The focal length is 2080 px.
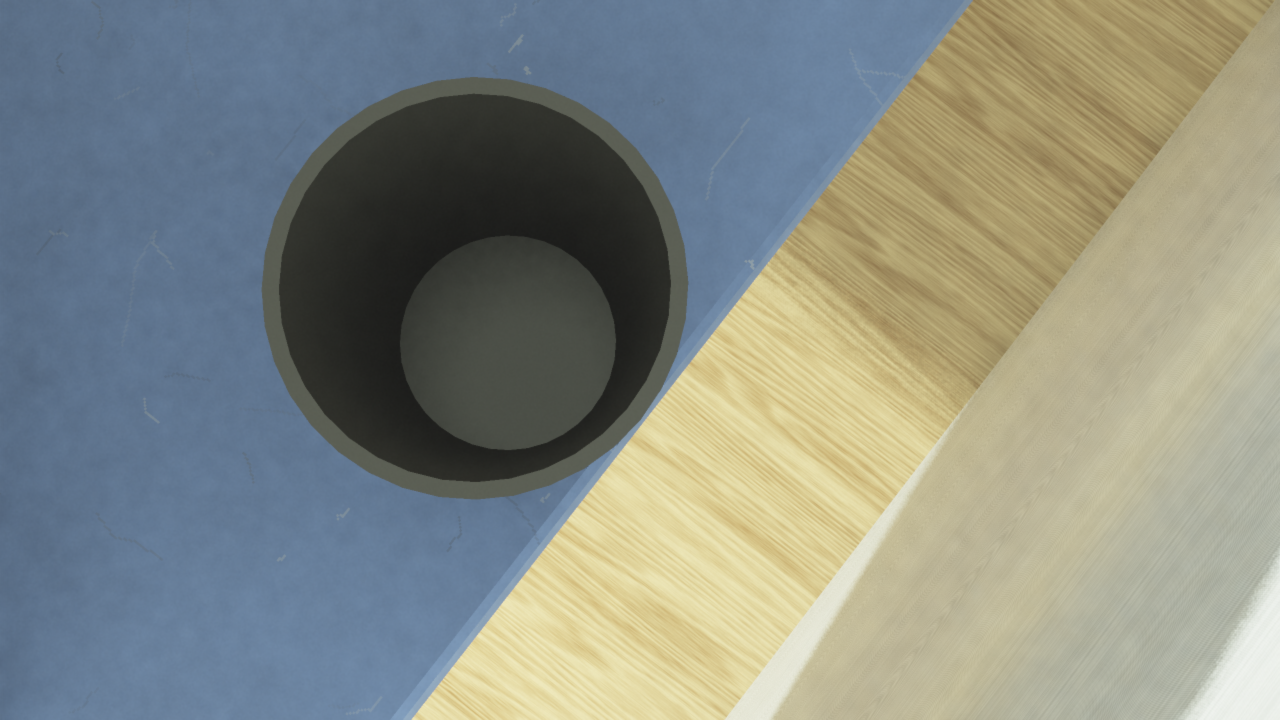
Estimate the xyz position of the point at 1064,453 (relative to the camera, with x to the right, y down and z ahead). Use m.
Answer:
(0.117, 0.026, 0.571)

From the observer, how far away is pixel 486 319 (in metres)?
0.442

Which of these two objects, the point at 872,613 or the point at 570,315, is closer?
the point at 570,315

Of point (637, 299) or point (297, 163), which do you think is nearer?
point (637, 299)

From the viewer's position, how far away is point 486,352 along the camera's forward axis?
0.441m

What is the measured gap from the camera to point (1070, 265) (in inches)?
41.56

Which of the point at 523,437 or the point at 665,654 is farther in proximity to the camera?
the point at 665,654

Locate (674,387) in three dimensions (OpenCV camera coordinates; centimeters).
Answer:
(1.7, 1.4, 105.0)

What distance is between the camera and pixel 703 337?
453 mm

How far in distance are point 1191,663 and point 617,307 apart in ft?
0.564

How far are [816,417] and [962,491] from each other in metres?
0.297

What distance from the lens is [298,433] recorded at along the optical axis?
0.443 metres

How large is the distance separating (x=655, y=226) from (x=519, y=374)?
0.274ft

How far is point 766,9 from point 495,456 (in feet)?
0.383

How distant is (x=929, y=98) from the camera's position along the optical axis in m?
1.066

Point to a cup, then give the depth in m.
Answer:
(474, 288), 0.443 m

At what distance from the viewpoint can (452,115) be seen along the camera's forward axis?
37.3cm

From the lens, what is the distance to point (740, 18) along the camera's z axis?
45.3cm
